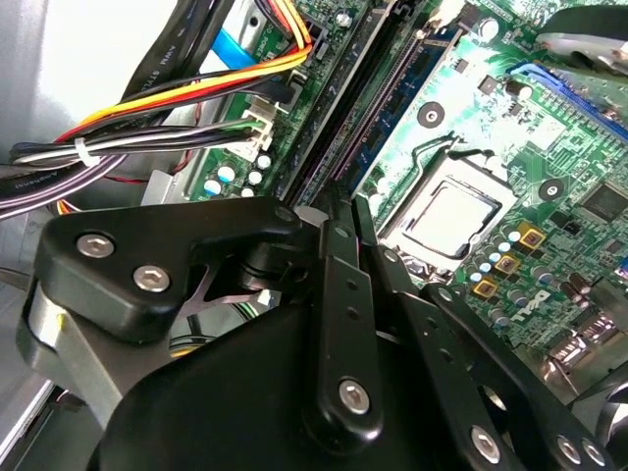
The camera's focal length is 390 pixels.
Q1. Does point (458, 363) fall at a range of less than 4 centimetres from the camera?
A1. No.

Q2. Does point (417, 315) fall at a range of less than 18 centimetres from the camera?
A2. Yes.

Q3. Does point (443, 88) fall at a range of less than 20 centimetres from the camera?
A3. Yes.

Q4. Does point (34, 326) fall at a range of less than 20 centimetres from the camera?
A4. Yes.

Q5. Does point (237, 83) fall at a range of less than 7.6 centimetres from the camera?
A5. No.

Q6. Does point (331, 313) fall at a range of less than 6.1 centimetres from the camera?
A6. No.

